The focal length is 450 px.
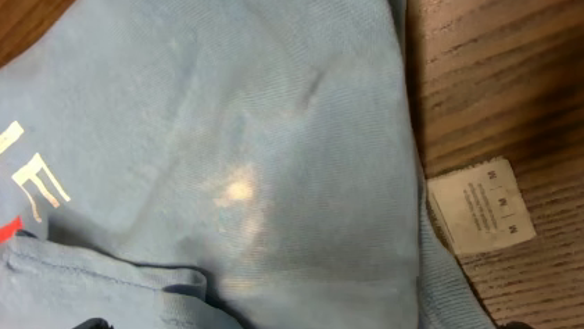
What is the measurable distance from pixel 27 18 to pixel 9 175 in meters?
0.068

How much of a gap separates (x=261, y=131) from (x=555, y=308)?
0.107 metres

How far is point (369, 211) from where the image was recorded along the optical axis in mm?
140

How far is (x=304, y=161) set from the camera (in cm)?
14.4

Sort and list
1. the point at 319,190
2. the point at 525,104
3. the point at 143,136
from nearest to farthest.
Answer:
the point at 525,104, the point at 319,190, the point at 143,136

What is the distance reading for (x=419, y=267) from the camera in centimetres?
14.2

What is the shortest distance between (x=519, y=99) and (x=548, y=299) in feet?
0.205

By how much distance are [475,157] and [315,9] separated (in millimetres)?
62

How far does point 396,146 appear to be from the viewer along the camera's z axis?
0.132 metres

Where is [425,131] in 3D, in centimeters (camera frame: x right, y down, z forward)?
(3.9, -1.0, 13.1)

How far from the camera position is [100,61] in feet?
0.535

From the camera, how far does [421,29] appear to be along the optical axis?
123 mm

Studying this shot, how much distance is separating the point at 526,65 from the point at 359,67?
4.4 centimetres

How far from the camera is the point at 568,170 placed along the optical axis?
119 mm

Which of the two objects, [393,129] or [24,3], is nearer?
[393,129]

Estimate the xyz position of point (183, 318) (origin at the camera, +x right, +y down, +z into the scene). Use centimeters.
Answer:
(-3.9, 5.6, 16.3)

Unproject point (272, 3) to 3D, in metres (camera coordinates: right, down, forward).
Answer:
(-0.006, -0.047, 0.135)

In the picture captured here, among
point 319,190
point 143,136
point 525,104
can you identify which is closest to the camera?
point 525,104

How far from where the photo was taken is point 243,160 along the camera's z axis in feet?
0.497

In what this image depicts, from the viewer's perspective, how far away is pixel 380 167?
13.6 centimetres

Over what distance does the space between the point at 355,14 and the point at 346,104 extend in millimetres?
25

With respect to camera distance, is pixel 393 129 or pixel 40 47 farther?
pixel 40 47

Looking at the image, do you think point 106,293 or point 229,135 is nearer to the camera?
point 229,135
